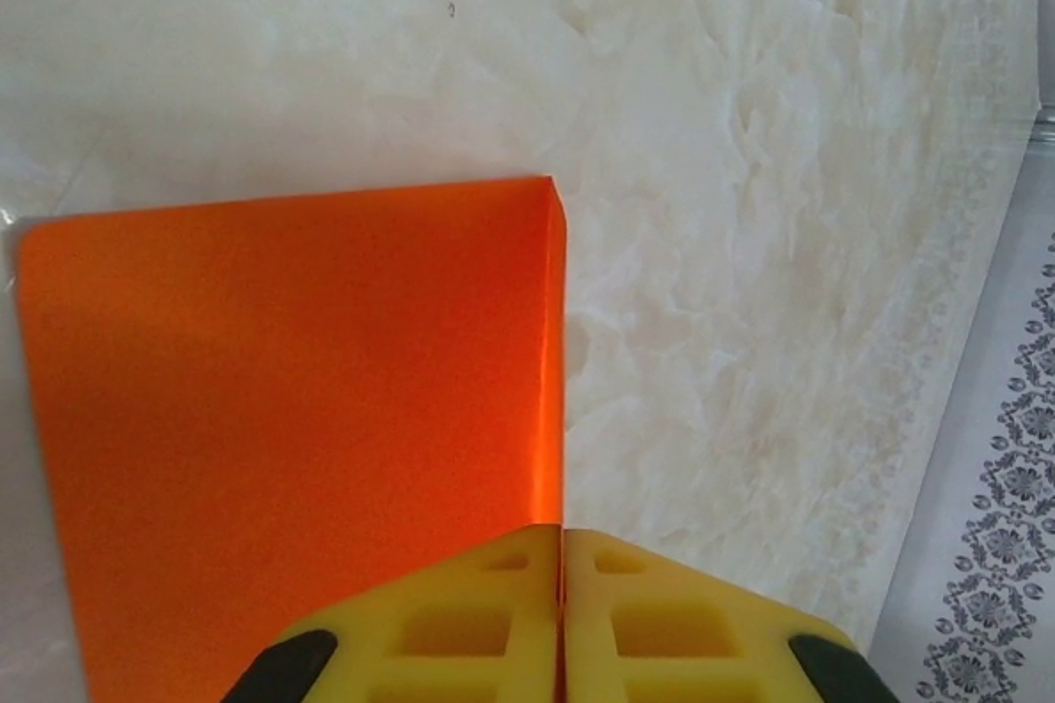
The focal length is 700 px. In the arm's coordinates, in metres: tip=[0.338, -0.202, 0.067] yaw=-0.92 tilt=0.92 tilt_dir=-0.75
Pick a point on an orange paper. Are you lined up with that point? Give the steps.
Orange paper: at (297, 394)
Going straight down, the gripper lands at: (485, 522)
Gap right in the image ~ -0.015 m
Gap up in the image ~ 0.019 m
Image right, in the arm's axes = (cos(yaw), sin(yaw)) = (cos(-0.92), sin(-0.92)) = (0.606, -0.796)
Image up, in the arm's axes = (-sin(yaw), cos(yaw)) = (0.796, 0.606)
Move = gap right * image right + gap up * image up = -0.015 * (0.606, -0.796) + 0.019 * (0.796, 0.606) = (0.006, 0.023) m
Target = tip + move = (0.338, -0.202) + (0.006, 0.023) = (0.344, -0.179) m
Distance to move = sqrt(0.006**2 + 0.023**2) = 0.024 m
Lined up (within 0.02 m)? 0.024 >= 0.02, so no
